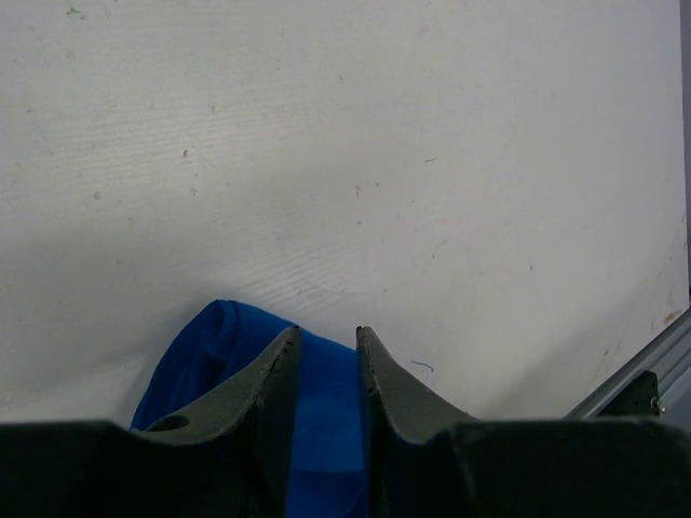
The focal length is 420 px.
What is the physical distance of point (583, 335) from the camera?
16.26 inches

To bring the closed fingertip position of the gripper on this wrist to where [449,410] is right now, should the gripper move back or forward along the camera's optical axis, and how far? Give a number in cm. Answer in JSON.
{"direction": "back", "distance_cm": 7.0}

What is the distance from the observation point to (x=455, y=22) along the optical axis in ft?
0.95

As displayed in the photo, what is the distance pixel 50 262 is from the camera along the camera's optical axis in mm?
180

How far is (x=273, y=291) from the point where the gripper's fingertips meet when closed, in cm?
9.6

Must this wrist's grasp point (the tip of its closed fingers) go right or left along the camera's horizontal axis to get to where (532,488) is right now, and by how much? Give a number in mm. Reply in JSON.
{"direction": "right", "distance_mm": 21}

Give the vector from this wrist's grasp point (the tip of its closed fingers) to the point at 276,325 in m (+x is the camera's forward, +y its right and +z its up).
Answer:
(0.074, -0.032, -0.009)

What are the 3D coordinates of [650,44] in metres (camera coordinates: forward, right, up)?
(0.429, 0.307, 0.224)

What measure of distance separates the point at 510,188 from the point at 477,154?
45mm

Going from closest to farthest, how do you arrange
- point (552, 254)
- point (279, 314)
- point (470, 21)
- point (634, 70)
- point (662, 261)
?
point (279, 314), point (470, 21), point (552, 254), point (634, 70), point (662, 261)

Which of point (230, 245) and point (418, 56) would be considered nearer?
point (230, 245)

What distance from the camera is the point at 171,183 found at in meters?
0.20

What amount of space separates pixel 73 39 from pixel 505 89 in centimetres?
28.0

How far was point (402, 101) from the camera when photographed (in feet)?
0.89

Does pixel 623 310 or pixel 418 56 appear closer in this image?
pixel 418 56

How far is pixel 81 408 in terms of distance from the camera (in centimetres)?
19.2

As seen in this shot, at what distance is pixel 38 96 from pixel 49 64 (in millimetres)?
14

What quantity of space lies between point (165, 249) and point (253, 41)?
11.7 centimetres

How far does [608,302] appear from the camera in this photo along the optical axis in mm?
431

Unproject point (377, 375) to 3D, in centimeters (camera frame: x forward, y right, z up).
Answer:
(9.8, 0.6, -2.6)

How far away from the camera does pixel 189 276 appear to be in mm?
212

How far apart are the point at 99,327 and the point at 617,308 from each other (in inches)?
18.49

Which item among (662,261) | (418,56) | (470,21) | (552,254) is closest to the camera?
(418,56)

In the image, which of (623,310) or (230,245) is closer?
(230,245)

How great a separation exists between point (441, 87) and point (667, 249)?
0.39 meters

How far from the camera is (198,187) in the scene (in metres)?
0.21

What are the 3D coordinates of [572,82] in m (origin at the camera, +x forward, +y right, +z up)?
(0.365, 0.193, 0.158)
